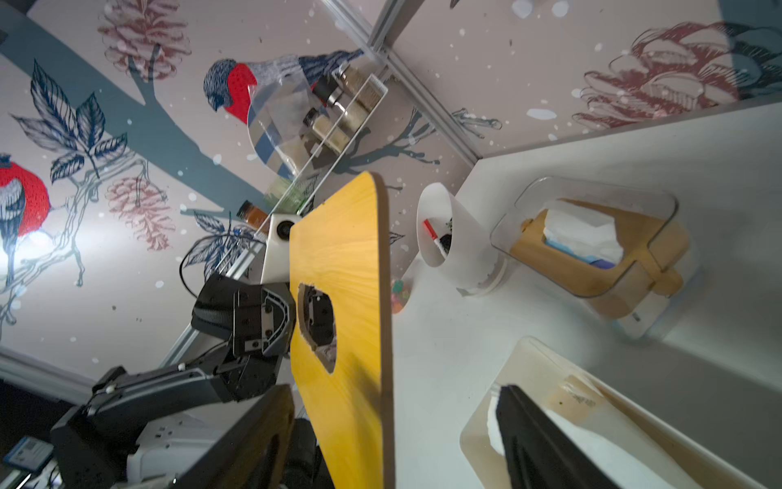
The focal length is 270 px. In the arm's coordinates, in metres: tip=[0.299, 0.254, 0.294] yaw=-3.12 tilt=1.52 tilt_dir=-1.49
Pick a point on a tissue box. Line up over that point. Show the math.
Tissue box: pixel (628, 292)
Spot straight below the gripper: below the image
Error right in the image ≈ 0.099 m
Error up in the image ≈ 0.139 m
Image right, in the arm's axes = (cos(yaw), sin(yaw)) = (cos(-3.12), sin(-3.12)) = (-1.000, -0.022)
Image up, in the arm's axes = (-sin(yaw), cos(yaw)) = (0.022, -1.000)
Move = error right × image right + error up × image up = 0.099 × (-1.000, -0.022) + 0.139 × (0.022, -1.000) = (-0.096, -0.141) m
Target = tip + move = (0.299, 0.254) + (-0.096, -0.141) = (0.203, 0.113) m
Length of the move = √((-0.096)² + (-0.141)²) = 0.171 m
Lined up already (within 0.02 m)? 0.171 ≥ 0.02, so no
